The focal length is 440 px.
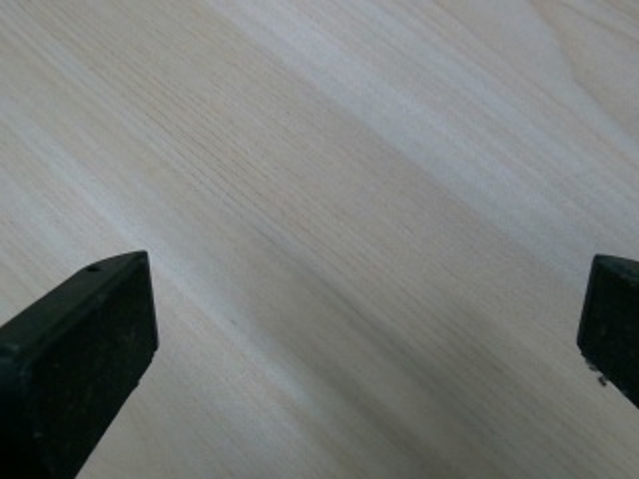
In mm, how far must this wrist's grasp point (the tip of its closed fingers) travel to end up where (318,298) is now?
29

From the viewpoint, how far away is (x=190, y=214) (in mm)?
146

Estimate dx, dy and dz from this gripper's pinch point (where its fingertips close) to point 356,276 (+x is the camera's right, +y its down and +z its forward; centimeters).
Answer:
(0.1, 0.5, 2.3)

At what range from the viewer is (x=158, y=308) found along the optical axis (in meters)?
0.14

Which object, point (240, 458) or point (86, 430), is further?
point (240, 458)

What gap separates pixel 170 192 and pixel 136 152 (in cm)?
2.0

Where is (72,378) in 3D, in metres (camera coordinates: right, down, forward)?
(-0.036, 0.021, 0.064)

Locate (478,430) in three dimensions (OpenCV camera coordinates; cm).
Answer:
(4.6, 5.5, 12.5)

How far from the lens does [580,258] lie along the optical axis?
0.418ft

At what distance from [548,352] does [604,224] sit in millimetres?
42

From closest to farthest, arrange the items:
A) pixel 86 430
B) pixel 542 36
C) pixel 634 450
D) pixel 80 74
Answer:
pixel 86 430 < pixel 634 450 < pixel 542 36 < pixel 80 74

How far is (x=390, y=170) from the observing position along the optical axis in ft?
0.46

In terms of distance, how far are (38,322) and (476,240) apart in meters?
0.11

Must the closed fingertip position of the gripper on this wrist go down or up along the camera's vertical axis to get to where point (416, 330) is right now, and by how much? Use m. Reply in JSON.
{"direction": "down", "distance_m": 0.021}

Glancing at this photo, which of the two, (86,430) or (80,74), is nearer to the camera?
(86,430)

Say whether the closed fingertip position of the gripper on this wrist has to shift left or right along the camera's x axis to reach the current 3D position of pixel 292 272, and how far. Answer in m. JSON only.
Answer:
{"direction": "left", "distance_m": 0.019}

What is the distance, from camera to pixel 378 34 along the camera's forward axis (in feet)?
0.48

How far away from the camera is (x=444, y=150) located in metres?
0.14

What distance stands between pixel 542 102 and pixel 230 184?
0.340ft

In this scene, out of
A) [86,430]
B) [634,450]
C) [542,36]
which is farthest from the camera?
[542,36]

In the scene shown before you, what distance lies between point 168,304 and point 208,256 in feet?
0.07

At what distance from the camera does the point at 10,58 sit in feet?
0.54

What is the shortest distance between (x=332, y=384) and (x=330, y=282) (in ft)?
0.10

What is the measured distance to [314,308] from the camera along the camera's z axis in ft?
0.45

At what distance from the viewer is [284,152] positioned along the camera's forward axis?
5.69 inches

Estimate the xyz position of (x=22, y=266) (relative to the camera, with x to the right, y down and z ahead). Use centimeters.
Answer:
(-10.3, 0.9, 15.2)

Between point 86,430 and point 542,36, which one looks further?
point 542,36
